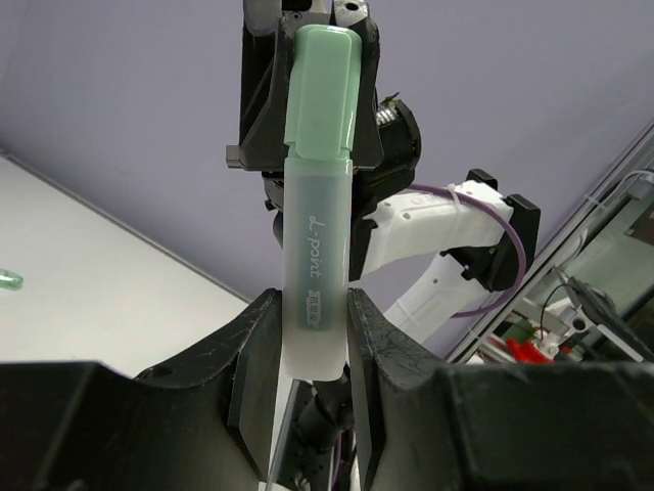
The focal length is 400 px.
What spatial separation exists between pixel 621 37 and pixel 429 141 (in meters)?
0.332

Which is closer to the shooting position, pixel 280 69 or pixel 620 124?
pixel 280 69

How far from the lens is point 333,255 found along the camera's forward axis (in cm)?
13.7

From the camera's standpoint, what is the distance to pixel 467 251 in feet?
1.537

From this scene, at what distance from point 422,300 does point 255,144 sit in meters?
0.367

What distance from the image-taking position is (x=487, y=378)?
3.3 cm

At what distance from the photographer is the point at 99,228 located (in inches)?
28.00

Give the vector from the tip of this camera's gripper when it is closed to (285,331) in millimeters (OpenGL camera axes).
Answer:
(-10, -13, 7)

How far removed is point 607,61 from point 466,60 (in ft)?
0.741

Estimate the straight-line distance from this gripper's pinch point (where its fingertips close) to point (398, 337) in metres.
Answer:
0.059

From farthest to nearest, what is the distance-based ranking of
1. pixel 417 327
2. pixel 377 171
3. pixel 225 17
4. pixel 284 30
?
pixel 225 17 > pixel 417 327 > pixel 377 171 > pixel 284 30

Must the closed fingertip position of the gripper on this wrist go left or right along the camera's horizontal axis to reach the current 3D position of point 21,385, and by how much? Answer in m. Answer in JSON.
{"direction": "left", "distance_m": 0.020}

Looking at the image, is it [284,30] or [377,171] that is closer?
[284,30]

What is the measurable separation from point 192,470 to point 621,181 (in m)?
0.858

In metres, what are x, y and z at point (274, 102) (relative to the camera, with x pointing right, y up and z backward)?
(-0.021, 0.056, -0.149)

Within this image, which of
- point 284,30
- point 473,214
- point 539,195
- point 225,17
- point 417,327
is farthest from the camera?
point 539,195

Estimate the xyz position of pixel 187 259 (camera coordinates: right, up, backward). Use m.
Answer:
(-0.297, -0.017, -0.831)

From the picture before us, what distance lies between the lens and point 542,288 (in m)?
0.918

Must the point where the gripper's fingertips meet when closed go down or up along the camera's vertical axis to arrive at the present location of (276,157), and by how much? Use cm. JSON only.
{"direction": "up", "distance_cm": 5.9}

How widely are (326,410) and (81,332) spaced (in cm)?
33.5

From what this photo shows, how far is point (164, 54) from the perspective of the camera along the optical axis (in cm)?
70.3

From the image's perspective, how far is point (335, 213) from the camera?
135 millimetres

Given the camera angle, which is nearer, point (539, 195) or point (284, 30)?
point (284, 30)

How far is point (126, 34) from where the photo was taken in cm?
69.6

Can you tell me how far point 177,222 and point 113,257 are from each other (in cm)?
16.3

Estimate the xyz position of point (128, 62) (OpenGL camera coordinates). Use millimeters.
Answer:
(-363, 338, -712)

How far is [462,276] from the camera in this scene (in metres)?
0.472
